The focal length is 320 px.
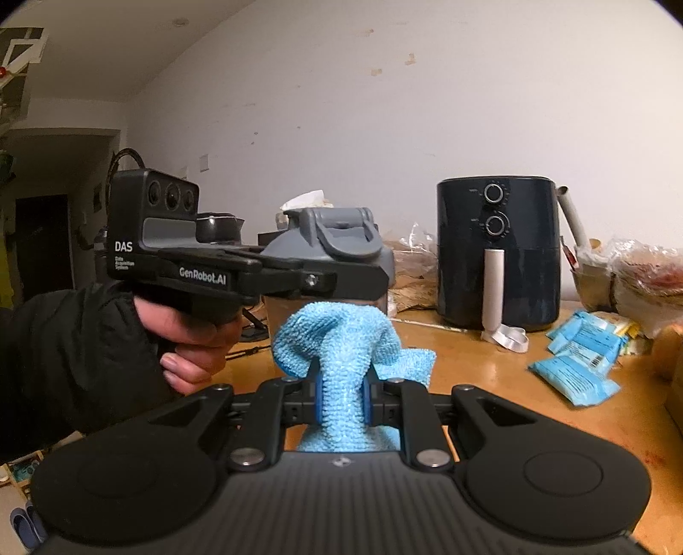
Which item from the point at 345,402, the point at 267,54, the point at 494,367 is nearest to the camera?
the point at 345,402

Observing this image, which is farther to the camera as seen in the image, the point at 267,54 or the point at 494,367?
the point at 267,54

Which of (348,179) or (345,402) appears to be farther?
(348,179)

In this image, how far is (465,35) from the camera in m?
0.771

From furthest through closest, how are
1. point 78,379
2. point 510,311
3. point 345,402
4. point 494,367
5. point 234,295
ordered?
point 510,311 > point 494,367 > point 78,379 > point 234,295 > point 345,402

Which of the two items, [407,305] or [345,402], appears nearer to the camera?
[345,402]

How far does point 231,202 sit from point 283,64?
0.729 metres

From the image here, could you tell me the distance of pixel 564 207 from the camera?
52.6cm

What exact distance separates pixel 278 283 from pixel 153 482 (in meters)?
0.107

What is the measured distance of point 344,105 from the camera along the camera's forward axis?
1.074 metres

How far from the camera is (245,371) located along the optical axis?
43.5 cm

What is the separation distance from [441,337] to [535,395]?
24.7cm

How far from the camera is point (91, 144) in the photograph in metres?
2.292

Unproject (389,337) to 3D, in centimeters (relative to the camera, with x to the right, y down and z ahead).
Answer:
(2.1, 2.1, 13.3)

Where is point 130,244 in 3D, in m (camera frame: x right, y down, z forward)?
(-0.133, -0.028, 0.167)

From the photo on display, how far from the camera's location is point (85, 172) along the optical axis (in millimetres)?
2659

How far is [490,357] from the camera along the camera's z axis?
0.427 meters

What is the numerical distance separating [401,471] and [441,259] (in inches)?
23.42

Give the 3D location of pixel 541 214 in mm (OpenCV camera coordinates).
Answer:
(360, -134, 474)

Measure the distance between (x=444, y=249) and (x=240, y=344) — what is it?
0.425 meters

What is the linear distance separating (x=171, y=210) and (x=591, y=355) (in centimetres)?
51.0

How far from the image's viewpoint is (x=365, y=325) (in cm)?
12.5

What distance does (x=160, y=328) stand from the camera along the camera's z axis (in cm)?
19.2
